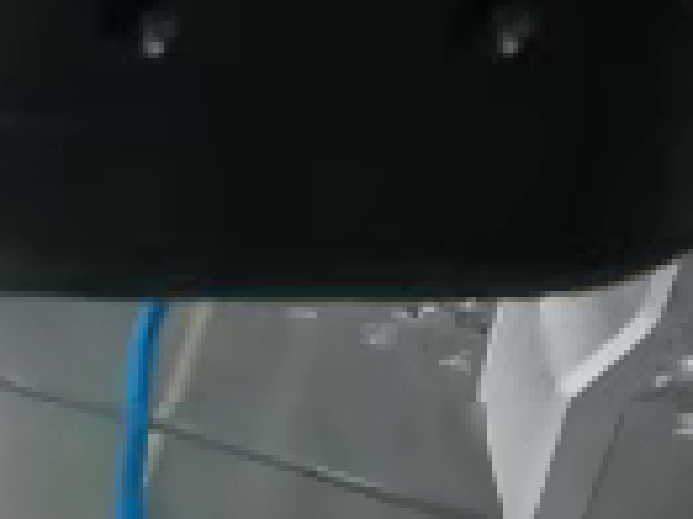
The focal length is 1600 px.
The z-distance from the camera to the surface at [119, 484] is 13.0 inches.
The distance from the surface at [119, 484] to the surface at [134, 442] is 0.5 inches.
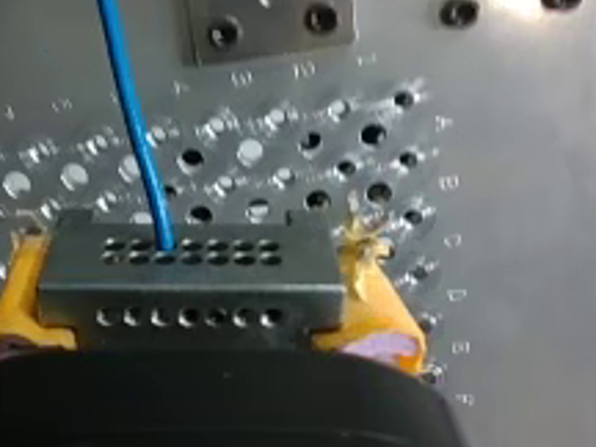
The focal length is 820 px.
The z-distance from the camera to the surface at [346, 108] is 10.9 inches.
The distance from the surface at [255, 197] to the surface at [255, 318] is 6.5 inches.
